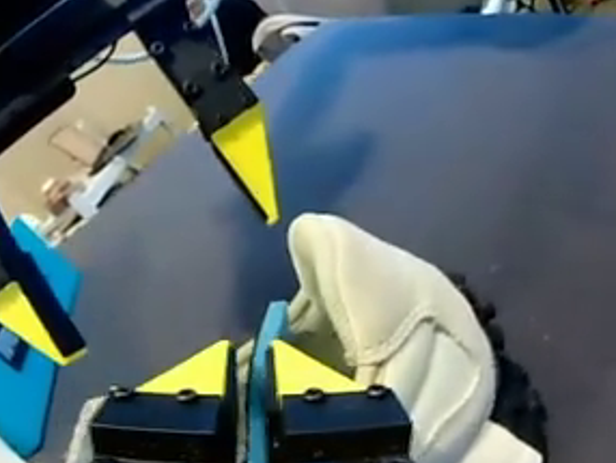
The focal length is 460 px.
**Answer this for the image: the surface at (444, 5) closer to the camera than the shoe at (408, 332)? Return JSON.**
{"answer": false}

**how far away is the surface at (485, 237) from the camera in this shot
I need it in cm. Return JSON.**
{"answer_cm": 25.0}

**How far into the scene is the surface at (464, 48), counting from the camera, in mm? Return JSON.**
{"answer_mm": 429}

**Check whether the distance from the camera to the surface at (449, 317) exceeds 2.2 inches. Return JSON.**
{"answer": true}

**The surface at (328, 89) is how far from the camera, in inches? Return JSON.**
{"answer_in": 23.3}

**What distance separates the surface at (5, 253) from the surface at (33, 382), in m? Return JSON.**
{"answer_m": 0.355}

